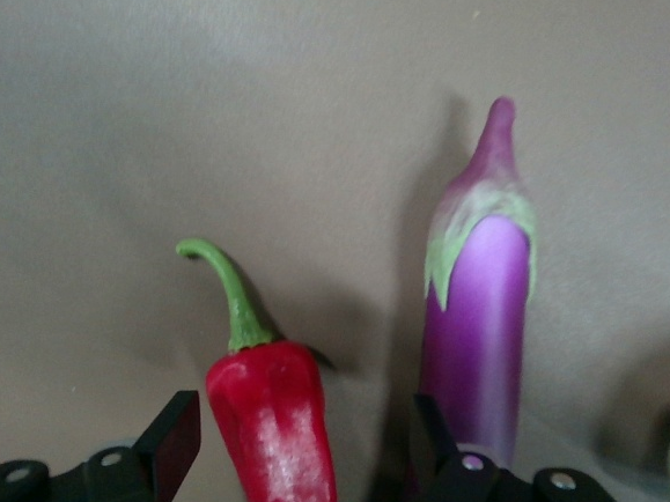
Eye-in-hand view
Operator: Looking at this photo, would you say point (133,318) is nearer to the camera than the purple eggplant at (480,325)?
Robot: no
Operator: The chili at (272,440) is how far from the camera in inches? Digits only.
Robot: 6.1
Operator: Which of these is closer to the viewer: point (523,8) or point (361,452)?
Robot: point (523,8)
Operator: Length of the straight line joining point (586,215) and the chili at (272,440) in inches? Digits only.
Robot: 5.7
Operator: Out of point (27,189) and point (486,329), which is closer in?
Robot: point (486,329)
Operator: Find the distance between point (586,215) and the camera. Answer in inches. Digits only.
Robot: 6.9
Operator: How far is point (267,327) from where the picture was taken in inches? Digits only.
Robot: 7.2
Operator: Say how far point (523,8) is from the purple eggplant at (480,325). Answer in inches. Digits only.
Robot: 4.6
